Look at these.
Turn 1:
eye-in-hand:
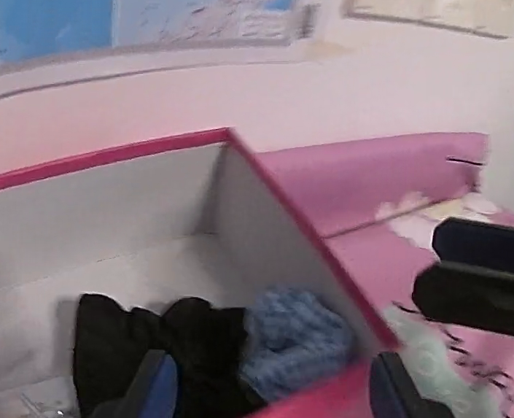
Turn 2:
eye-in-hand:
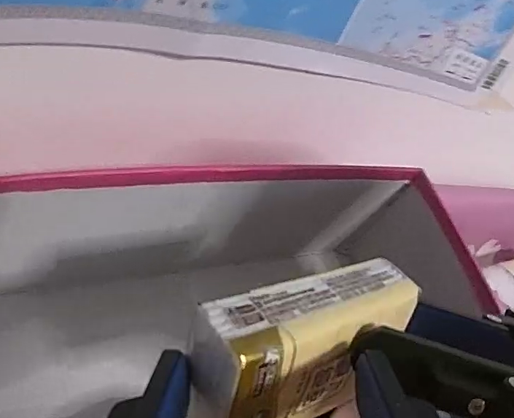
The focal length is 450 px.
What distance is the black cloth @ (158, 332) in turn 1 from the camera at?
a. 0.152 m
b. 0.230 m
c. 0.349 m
b
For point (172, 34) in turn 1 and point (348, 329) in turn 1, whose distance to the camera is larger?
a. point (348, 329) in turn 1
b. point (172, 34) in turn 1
b
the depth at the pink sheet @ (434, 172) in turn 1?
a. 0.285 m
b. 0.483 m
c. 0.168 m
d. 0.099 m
b
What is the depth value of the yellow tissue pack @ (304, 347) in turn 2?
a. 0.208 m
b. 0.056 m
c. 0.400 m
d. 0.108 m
d
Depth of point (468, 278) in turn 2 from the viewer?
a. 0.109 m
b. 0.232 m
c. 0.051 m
b
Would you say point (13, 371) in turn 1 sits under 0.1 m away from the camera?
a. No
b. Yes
a
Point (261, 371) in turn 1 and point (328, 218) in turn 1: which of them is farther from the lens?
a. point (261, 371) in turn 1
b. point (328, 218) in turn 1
b
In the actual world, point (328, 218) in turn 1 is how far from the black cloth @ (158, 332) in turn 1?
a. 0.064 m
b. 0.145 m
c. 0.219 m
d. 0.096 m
c
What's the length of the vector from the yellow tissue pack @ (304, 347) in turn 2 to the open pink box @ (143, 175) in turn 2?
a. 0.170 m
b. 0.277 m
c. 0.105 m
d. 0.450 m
c
